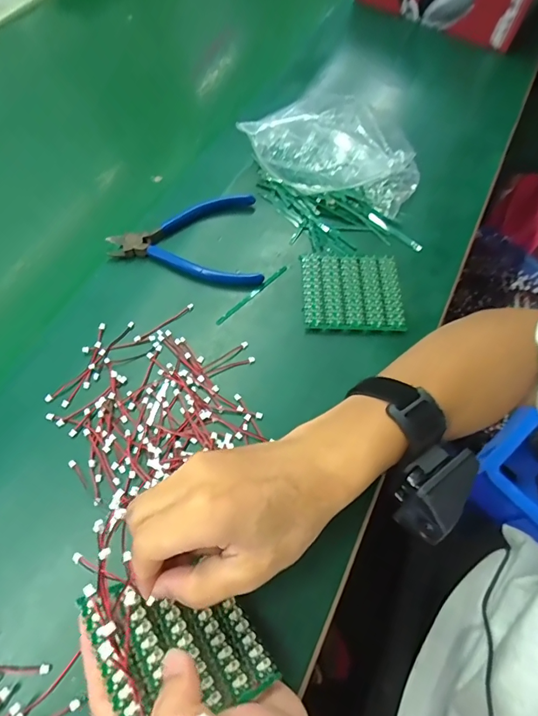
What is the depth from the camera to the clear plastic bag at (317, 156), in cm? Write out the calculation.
Edge pixels: (236, 123), (419, 175)
Actual size parallel to the image plane ≈ 19.4 cm
Size in pixels = √((419 - 236)² + (175 - 123)²) = 190 px
Focal length ≈ 430 px
Depth = focal length · actual size / size in pixels = 430 · 19.4 / 190 = 43.9 cm
